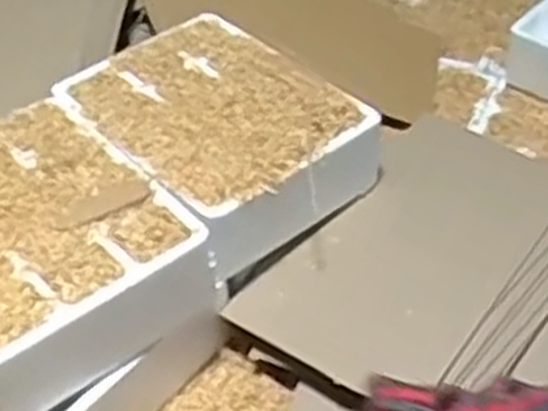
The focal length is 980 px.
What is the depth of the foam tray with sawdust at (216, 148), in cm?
86.4
